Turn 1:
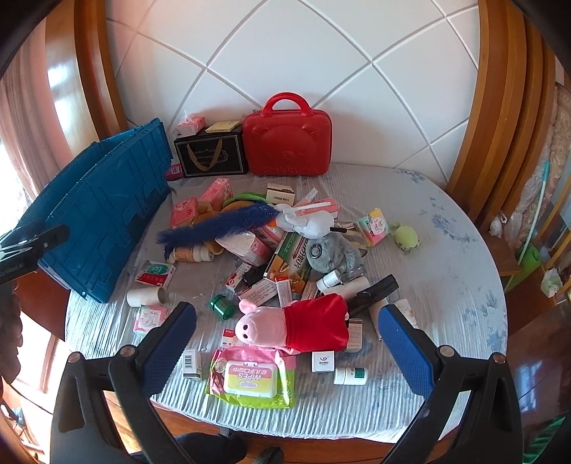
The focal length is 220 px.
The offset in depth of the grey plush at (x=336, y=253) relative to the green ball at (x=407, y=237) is -3.7 inches.
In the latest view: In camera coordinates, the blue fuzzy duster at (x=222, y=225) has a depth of 17.2 inches.
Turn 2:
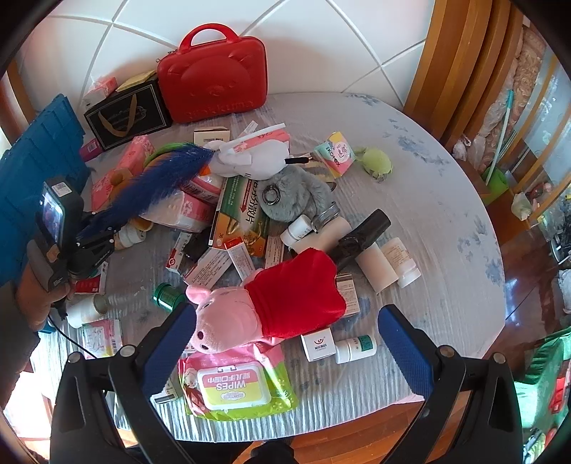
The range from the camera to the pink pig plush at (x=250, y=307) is 9.0 inches.
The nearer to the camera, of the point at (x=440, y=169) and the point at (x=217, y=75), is the point at (x=217, y=75).
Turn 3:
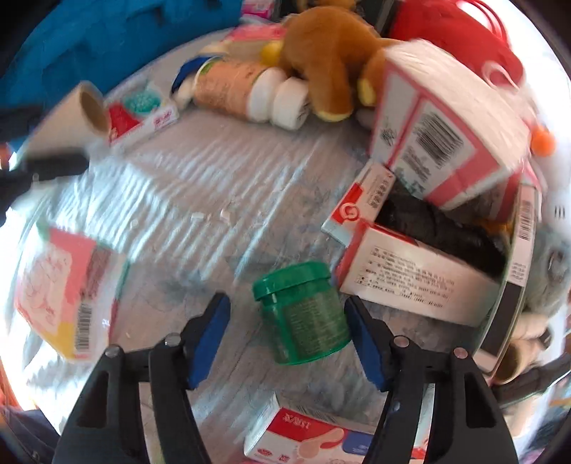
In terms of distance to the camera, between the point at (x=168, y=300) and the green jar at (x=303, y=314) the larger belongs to the point at (x=168, y=300).
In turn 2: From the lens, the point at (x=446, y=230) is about 15.7 inches away.
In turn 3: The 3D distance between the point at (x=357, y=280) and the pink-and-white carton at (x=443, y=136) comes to 3.5 inches.
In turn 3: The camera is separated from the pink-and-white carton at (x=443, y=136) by 3.1 inches.
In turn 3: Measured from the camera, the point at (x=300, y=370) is 4.4 inches away.
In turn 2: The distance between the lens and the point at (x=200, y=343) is 7.4 inches.
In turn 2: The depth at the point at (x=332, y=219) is 14.0 inches.
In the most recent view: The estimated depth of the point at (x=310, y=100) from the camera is 5.4 inches.
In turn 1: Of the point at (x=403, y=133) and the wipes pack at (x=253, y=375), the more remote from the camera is the point at (x=403, y=133).
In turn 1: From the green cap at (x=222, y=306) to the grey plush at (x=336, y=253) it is 10.1 inches.
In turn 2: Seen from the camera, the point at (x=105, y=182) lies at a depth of 15.2 inches.
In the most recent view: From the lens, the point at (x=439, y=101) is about 2.5 inches away.
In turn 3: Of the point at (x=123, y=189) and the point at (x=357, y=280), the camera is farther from the point at (x=123, y=189).
